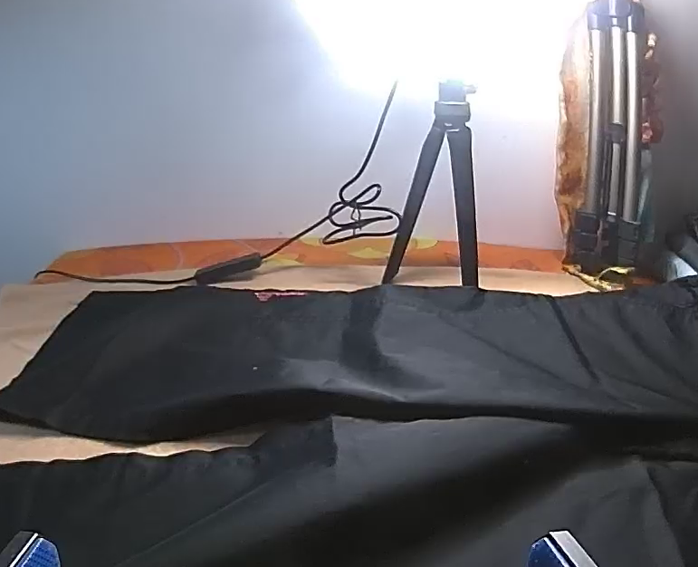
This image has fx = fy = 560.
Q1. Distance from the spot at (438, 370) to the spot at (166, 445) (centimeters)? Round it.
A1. Somewhere around 19 cm.

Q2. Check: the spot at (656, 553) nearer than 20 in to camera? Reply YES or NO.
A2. YES.

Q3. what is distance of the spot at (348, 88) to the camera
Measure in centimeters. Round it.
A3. 56 cm from the camera.

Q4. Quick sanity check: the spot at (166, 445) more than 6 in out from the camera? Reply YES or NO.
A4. YES.

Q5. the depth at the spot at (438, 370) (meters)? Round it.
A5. I'd estimate 0.38 m.

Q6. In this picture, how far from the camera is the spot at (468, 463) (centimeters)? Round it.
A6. Depth: 29 cm.

